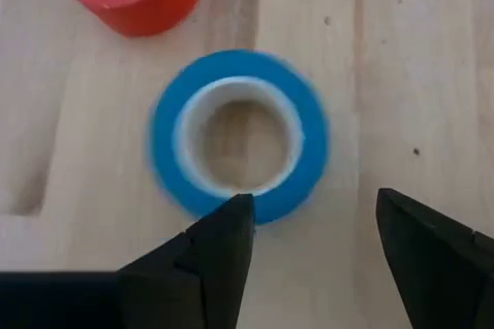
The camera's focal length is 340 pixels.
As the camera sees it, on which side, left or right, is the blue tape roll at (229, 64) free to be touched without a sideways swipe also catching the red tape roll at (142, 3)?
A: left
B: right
B
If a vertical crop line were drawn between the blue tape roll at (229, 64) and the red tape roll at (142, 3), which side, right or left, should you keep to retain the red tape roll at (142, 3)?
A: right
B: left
B
